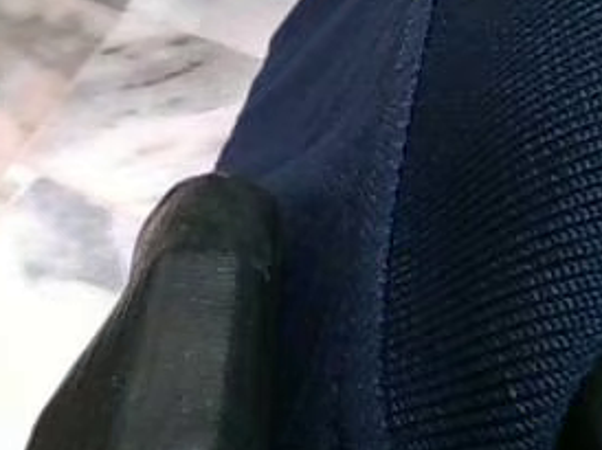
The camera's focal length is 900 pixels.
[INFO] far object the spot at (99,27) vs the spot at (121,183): the spot at (99,27)
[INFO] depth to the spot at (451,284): 2.5 in
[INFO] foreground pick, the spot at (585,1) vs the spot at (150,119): the spot at (585,1)
